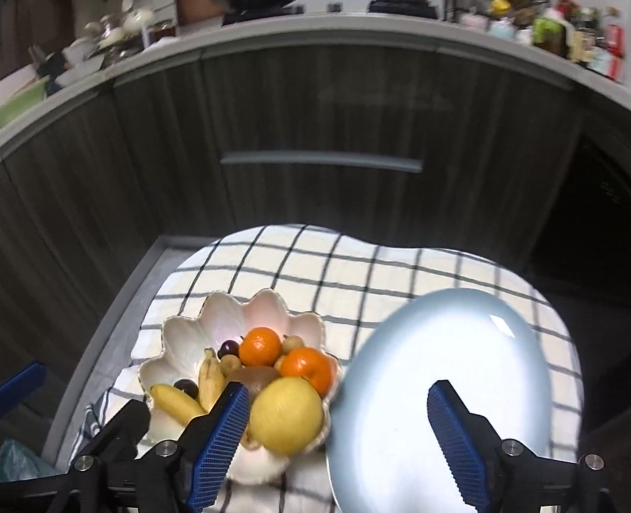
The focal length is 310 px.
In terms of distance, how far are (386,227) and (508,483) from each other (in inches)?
36.55

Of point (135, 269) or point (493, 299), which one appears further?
point (135, 269)

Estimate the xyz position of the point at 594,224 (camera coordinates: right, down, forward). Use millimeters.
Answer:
(617, -104, 484)

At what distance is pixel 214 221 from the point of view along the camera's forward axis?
1.088 metres

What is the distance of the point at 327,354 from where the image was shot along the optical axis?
10.59 inches

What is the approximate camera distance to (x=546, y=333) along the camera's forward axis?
0.320 m

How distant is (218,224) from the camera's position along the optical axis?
3.595 ft

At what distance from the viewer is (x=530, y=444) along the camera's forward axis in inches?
8.28

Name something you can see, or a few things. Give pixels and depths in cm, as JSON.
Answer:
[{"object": "yellow fruit", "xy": [288, 412], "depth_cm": 20.3}, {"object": "pale blue plate", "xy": [400, 410], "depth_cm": 27.3}]

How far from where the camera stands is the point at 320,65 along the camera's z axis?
0.659 meters

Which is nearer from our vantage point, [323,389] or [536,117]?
[323,389]

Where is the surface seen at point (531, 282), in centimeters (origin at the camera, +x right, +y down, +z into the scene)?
(66.6, 5.6, 79.0)

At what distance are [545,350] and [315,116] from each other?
72.8 centimetres

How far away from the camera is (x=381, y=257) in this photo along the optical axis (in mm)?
440

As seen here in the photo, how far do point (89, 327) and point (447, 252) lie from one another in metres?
1.067

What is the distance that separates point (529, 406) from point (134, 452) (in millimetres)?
351

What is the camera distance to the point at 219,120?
0.811m

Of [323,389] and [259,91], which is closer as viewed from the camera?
[323,389]
